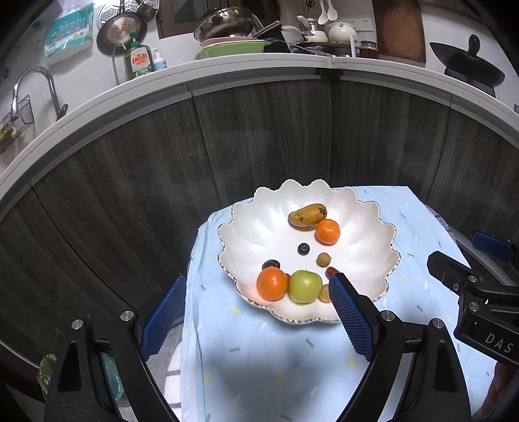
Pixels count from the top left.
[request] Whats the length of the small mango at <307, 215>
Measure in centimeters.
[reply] 7.3
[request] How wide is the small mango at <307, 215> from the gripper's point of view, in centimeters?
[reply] 3.6
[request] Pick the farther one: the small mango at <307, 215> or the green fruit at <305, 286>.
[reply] small mango
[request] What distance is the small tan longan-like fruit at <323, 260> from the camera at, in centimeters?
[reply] 30.4
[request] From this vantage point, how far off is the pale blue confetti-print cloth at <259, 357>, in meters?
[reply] 0.219
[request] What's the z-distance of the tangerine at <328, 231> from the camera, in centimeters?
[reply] 32.4
